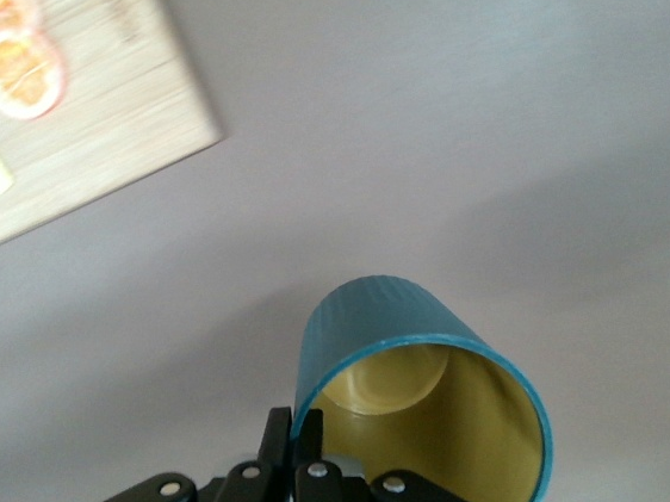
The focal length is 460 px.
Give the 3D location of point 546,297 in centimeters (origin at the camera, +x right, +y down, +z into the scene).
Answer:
(17.4, 3.8, 37.9)

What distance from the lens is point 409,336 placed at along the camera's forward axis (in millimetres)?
133

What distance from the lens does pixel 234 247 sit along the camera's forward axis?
0.380 metres

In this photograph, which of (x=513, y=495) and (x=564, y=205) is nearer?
(x=513, y=495)

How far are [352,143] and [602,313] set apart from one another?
0.248 metres

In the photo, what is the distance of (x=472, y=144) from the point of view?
0.357 m

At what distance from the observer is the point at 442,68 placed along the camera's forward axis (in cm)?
34.6

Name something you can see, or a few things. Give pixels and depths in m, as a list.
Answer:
- cup [417,388]: 0.220 m

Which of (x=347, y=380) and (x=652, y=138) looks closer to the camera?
(x=347, y=380)

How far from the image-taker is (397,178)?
1.194 feet

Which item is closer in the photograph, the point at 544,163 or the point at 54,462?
the point at 544,163

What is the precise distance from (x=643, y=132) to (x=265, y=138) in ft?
0.937

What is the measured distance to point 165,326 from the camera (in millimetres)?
396

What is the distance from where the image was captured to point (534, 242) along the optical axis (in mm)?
370

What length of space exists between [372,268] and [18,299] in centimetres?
30.9

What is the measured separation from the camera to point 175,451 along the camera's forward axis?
42.1 cm

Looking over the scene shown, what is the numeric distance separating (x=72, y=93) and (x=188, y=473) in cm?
34.3

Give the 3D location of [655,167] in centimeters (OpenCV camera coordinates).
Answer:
(24.4, -6.3, 35.5)
